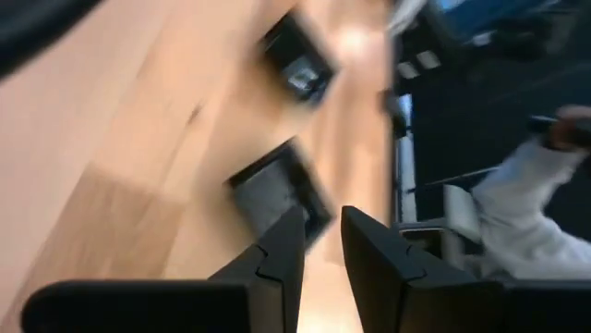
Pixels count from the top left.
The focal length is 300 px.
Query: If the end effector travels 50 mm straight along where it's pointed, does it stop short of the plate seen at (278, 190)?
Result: Yes.
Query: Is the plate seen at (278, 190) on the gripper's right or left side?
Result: The answer is left.
